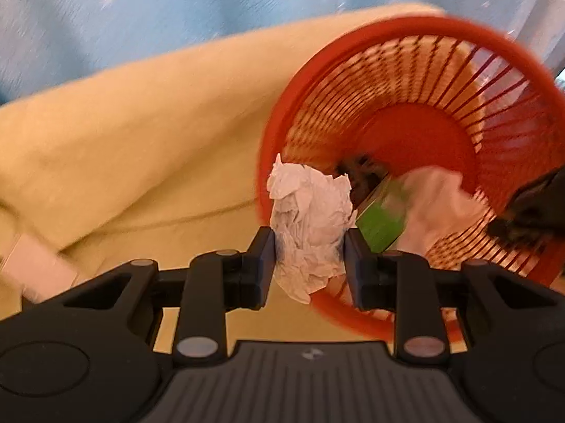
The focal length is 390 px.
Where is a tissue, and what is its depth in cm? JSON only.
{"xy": [311, 216], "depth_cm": 14.0}
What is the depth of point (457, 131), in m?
0.371
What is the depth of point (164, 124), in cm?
28.7
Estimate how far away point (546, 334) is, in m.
0.061
